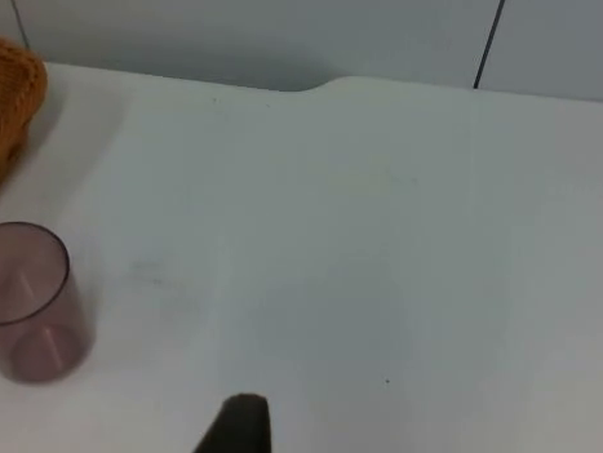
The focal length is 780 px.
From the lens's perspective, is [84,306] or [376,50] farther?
[376,50]

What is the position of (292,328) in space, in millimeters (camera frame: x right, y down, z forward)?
(-6, 71, 542)

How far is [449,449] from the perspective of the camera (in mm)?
495

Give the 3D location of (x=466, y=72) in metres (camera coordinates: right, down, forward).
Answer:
(0.143, -0.133, 0.686)

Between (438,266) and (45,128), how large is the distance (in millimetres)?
335

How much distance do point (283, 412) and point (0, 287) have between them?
194 millimetres

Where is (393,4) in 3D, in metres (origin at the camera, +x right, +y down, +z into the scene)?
(0.073, -0.177, 0.631)

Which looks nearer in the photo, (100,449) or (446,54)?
(100,449)

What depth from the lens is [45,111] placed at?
0.659 meters

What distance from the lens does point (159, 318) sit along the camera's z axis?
54.3 centimetres

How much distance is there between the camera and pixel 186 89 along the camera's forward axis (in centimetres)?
68.4

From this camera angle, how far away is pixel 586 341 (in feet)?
1.799

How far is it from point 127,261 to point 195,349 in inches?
3.54

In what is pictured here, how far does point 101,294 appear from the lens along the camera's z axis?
21.76 inches

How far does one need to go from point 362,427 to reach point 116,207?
0.251 m

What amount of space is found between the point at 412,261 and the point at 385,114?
15.5 centimetres

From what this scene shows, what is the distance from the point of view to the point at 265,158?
0.639 meters

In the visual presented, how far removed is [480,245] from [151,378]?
0.857 ft

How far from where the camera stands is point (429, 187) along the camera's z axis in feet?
2.062

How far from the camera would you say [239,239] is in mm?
588

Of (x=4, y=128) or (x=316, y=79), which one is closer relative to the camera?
(x=4, y=128)
